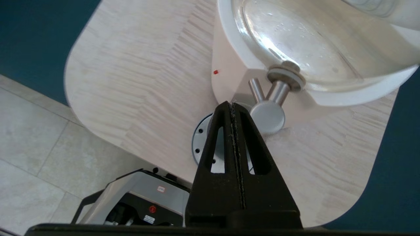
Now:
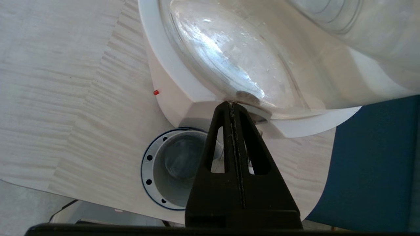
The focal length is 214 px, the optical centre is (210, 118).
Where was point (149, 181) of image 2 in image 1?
[198, 150]
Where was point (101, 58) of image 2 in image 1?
[171, 49]
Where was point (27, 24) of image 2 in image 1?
[123, 20]
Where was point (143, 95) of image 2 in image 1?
[200, 81]
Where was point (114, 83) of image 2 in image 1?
[179, 69]
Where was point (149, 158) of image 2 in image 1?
[200, 131]
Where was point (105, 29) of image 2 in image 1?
[177, 26]
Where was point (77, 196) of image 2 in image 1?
[140, 155]
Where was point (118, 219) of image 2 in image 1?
[159, 197]
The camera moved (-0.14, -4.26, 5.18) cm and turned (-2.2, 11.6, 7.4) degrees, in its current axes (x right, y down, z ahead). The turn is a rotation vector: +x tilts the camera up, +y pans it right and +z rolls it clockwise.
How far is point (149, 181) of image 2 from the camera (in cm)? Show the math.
Match in image 1: (198, 150)
Lens distortion: small
With the camera's turn undone = (198, 150) rotated by (2.2, -11.6, -7.4) degrees = (158, 147)
Parallax in y = 147 - 181 = -34 px
Pixels from centre = 147 - 118 = 29 px
Depth = (focal length * move down - pixels from centre * move ahead) / parallax = (214 * (-4.26) - 29 * 5.18) / (-34) = (-911.64 - 150.22) / (-34) = -1061.86 / (-34) = 31.2 cm
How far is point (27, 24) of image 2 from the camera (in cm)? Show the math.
Match in image 1: (123, 20)
Lens distortion: small
With the camera's turn undone = (123, 20) rotated by (2.2, -11.6, -7.4) degrees = (50, 14)
Parallax in x = 50 - 27 = 23 px
Pixels from centre = 50 - 210 = -160 px
Depth = (focal length * move right - pixels from centre * move ahead) / parallax = (214 * (-0.14) - (-160) * 5.18) / 23 = (-29.96 - (-828.8)) / 23 = 798.84 / 23 = 34.7 cm
